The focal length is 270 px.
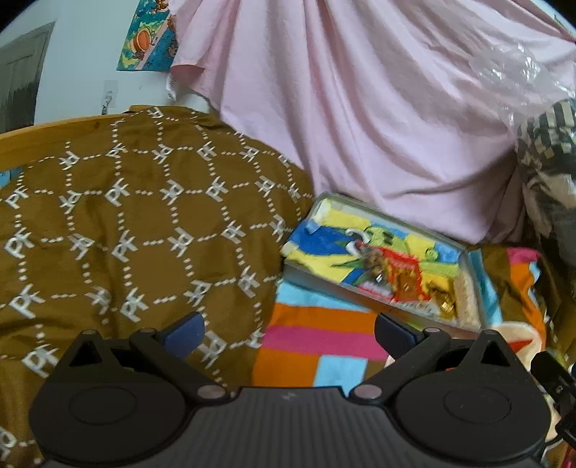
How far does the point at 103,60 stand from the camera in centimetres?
49.0

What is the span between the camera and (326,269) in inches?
16.82

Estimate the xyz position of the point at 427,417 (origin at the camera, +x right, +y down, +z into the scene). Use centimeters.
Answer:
(3.1, 3.8, 4.6)

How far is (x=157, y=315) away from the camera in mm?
260

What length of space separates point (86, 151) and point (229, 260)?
0.855 feet

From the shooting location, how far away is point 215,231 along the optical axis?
34.6 centimetres

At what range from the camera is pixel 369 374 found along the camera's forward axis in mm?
308

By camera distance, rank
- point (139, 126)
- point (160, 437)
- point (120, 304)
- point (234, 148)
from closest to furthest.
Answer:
point (160, 437), point (120, 304), point (139, 126), point (234, 148)

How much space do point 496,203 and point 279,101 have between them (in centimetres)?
61.6

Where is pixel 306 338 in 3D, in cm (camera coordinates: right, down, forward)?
(2.1, 11.4, 33.1)

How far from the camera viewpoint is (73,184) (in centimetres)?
24.6

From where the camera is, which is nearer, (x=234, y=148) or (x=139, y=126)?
(x=139, y=126)

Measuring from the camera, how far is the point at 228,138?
424 mm

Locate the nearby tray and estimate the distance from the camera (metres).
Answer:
(475, 284), 0.426 metres

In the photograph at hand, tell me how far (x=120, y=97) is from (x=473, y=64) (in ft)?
3.01

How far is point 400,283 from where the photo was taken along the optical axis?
0.41 metres

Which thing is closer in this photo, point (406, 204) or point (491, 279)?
point (491, 279)

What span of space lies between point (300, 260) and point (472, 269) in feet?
1.22
